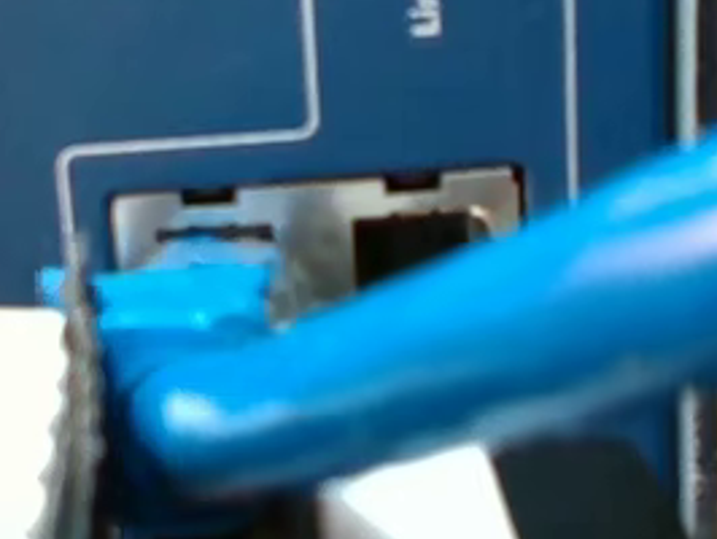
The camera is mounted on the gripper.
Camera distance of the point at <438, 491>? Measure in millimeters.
The point at <438, 491> sits about 89 mm away.
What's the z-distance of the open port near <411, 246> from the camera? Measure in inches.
Roughly 4.1 in from the viewpoint.
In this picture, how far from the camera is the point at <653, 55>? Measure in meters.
Approximately 0.102 m.
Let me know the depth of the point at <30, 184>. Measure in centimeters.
Roughly 10.3 cm.
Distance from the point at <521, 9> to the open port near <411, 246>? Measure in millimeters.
Roughly 16 mm.
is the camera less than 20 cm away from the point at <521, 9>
yes
